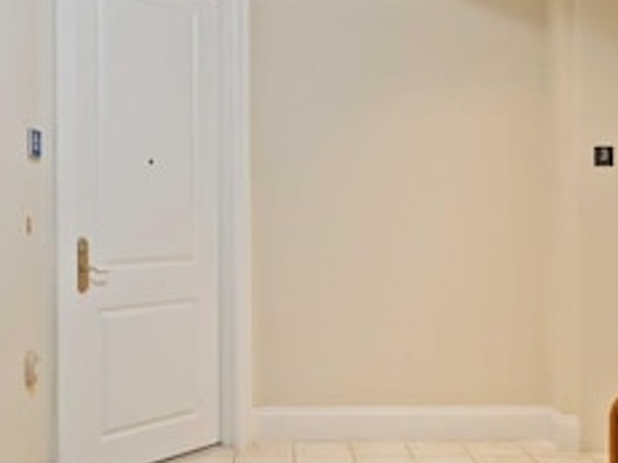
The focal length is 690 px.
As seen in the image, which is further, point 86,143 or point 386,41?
point 386,41

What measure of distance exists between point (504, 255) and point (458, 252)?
232 millimetres

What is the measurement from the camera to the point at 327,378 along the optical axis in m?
3.54

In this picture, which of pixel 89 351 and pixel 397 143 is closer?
pixel 89 351

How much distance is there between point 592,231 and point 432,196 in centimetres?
76

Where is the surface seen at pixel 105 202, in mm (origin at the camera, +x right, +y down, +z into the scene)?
(-872, -128, 2887)

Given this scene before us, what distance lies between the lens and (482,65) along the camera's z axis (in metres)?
3.54

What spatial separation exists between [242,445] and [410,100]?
1.91 meters

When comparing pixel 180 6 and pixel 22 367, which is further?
pixel 180 6

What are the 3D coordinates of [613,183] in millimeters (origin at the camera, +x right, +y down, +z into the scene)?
(1437, -234, 3365)

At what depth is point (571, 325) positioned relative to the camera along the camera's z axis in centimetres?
341

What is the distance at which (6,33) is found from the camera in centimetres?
233

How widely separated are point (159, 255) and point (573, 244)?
6.42 feet

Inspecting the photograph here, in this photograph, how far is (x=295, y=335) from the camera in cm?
353

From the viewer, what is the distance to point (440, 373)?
3582 millimetres

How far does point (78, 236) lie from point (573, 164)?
90.5 inches

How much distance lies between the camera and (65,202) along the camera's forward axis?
271 centimetres

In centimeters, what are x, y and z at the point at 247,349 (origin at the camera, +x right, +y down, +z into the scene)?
(-31, 57, 338)

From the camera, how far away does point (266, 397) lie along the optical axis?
11.6 feet

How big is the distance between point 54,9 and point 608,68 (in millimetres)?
2520

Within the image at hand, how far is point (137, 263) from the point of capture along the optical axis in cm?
302
